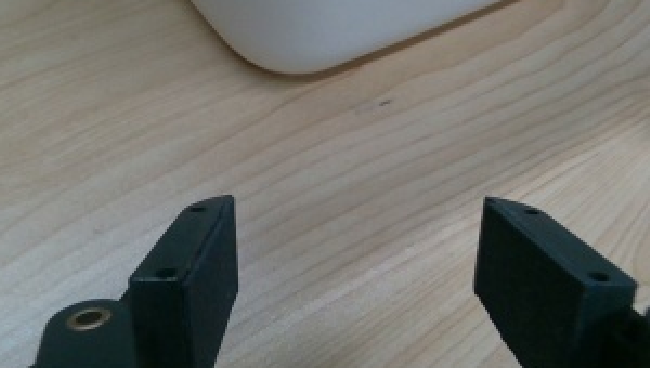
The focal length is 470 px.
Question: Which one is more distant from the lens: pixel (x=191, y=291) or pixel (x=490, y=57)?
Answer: pixel (x=490, y=57)

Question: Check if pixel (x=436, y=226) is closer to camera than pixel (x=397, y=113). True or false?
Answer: true

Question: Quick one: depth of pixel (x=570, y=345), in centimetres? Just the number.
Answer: 7

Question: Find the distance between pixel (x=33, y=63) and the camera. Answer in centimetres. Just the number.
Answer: 18

